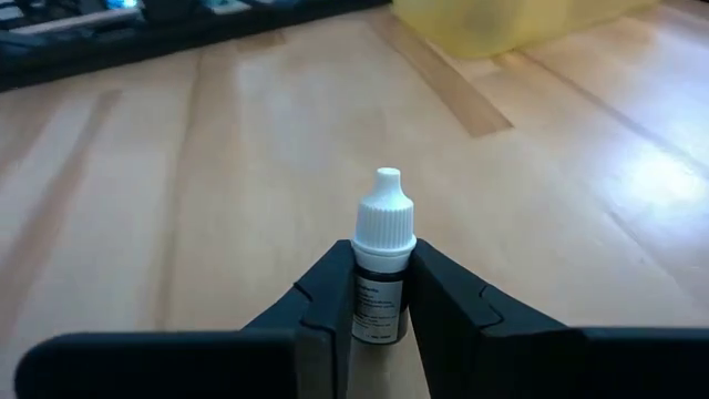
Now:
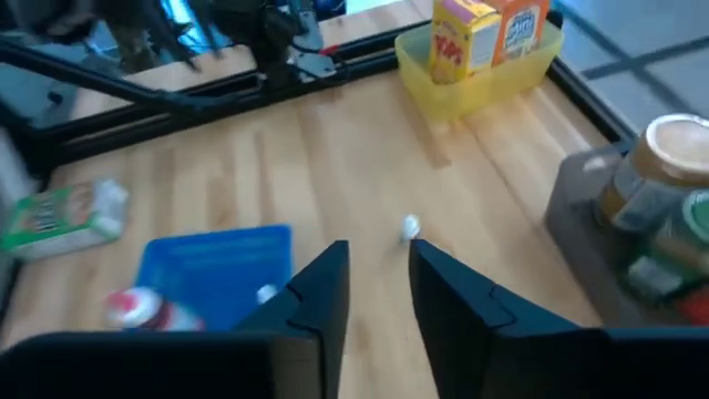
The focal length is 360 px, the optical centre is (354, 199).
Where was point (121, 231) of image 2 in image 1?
out of view
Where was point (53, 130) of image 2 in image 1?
out of view
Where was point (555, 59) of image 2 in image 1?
out of view
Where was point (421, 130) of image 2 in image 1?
[435, 73]
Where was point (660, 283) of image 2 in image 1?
out of view
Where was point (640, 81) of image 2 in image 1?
hidden
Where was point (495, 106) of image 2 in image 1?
[587, 35]
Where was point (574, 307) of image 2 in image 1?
out of view
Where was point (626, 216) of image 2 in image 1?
out of view
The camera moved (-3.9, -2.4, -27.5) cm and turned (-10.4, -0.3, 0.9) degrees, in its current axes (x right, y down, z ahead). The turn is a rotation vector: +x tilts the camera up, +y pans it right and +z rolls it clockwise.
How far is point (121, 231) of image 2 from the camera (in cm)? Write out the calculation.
In image 1: out of view, so can't triangulate
Estimated depth ≈ 45.0 cm
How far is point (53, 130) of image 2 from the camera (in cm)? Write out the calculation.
In image 1: out of view, so can't triangulate
Estimated depth ≈ 53.1 cm
